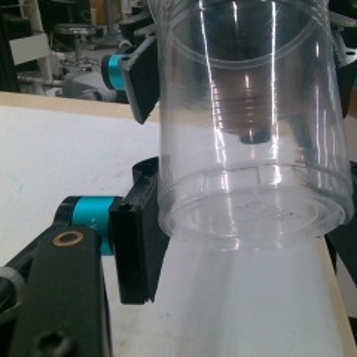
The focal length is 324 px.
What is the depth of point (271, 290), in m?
0.255
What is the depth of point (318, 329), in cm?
22.9
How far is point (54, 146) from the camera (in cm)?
42.1
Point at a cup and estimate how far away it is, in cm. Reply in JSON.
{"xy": [253, 149], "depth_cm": 7.8}
